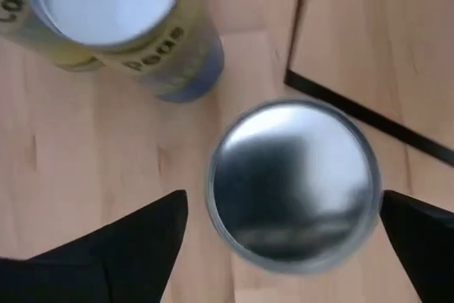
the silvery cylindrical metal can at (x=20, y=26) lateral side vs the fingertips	Left
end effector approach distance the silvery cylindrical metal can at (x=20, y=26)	7 centimetres
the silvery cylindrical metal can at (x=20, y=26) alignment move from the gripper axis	Left by 14 centimetres / up by 7 centimetres
